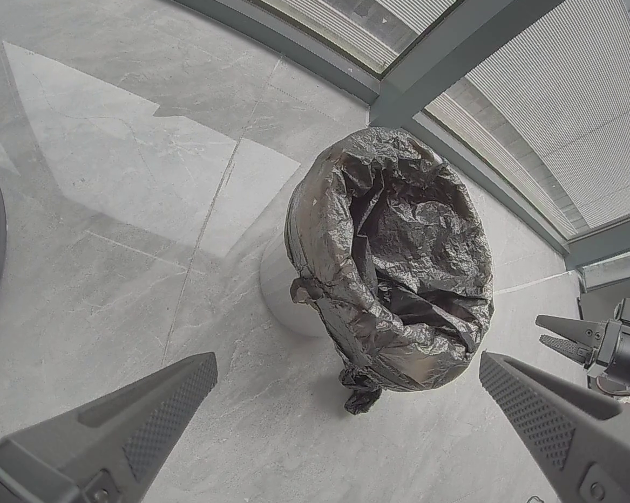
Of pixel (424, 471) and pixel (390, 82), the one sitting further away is pixel (390, 82).
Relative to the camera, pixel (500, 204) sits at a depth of thirty-six inches.
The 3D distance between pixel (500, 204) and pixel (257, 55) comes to thirty-eight inches.
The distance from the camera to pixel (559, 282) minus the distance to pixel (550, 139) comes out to sixteen inches.
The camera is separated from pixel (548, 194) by thirty-seven inches.
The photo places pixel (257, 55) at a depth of twenty-one inches.
